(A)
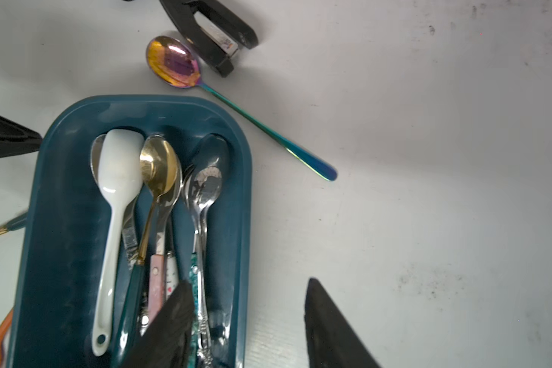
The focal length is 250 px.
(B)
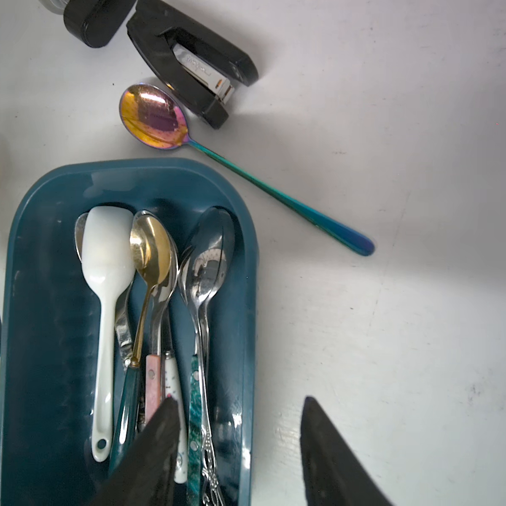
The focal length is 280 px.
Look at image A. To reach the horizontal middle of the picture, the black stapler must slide right.
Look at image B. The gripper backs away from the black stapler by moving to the right.
